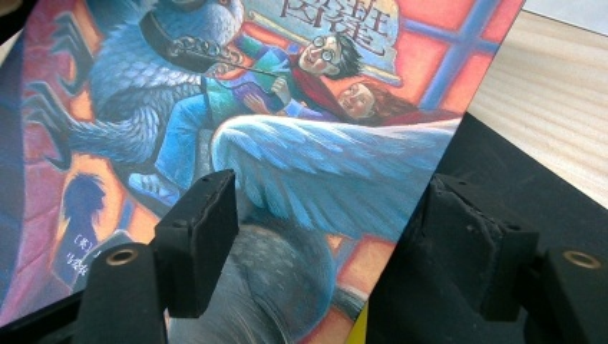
<question>How much further from the camera does pixel [63, 86] appear to be than pixel [303, 55]? (Unit: centimeters) Answer in JSON.</question>
<answer>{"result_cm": 4.2}</answer>
<question>Is pixel [555, 102] in front of pixel [548, 188], as seen from the camera? Answer in JSON.</question>
<answer>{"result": false}</answer>
<question>Between pixel [234, 221] and pixel [469, 290], which is nearer the lens? Answer in JSON.</question>
<answer>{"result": "pixel [469, 290]"}</answer>
<question>Pixel [548, 188] from pixel [303, 55], distance? (Unit: centimeters) Answer in JSON.</question>
<answer>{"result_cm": 10.2}</answer>
<question>Please tell me the depth of pixel [363, 146] as seen from the camera. (Unit: centimeters) Answer in JSON.</question>
<answer>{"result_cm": 9.6}</answer>
<question>How far from pixel [234, 221] is pixel [469, 290]? (Unit: centimeters) Answer in JSON.</question>
<answer>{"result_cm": 6.4}</answer>
